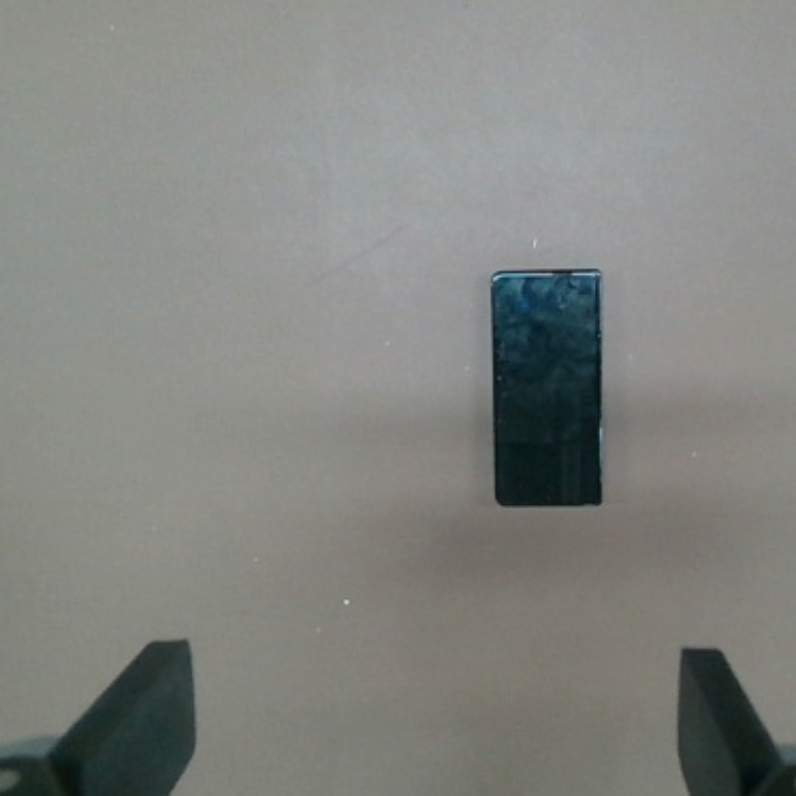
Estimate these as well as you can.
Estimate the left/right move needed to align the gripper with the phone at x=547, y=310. Right 47 mm
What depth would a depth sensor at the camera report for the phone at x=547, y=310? 543 mm
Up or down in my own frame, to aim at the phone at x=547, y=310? Up
